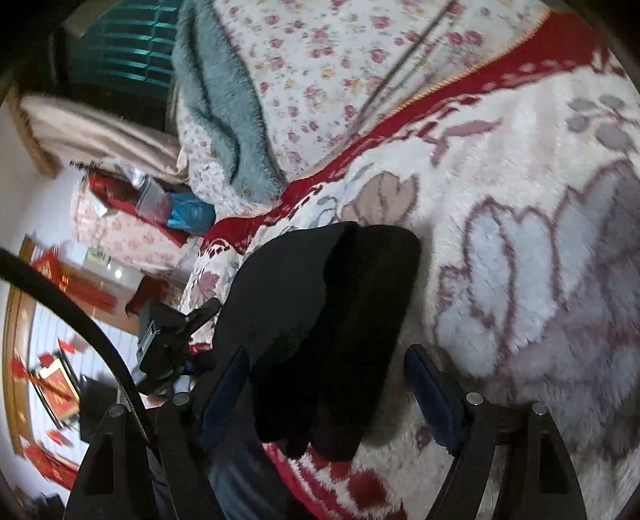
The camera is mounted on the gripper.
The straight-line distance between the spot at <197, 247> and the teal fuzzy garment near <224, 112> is 126.5cm.
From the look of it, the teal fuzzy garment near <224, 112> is 49.3cm from the camera.
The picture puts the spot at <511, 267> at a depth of 8.7cm.
